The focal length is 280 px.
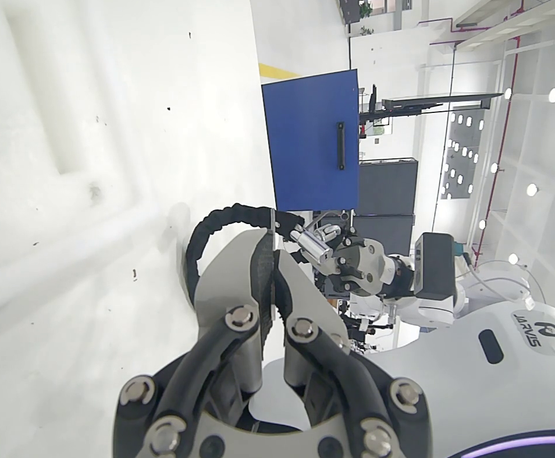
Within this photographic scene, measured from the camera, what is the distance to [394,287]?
0.376 meters

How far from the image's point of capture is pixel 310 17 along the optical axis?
165.45 inches

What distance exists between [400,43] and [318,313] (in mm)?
8108

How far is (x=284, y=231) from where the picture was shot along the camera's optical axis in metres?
0.303

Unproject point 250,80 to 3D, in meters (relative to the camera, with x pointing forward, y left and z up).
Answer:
(0.604, 0.057, 0.311)

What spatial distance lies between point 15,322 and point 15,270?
0.058m

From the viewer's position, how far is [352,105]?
2.730 ft

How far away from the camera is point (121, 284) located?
255 millimetres

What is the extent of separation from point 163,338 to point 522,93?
7.672m

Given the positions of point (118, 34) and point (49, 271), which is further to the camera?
point (118, 34)

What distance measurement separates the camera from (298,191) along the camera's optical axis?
940 mm

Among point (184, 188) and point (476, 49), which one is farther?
point (476, 49)

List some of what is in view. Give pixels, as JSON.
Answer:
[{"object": "key", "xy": [273, 222]}]

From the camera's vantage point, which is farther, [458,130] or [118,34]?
[458,130]

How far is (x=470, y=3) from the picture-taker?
5.532 m

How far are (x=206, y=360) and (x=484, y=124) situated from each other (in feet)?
25.745

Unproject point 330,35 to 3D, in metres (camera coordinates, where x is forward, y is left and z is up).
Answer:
(5.389, -0.984, 3.606)

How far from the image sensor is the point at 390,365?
0.482m
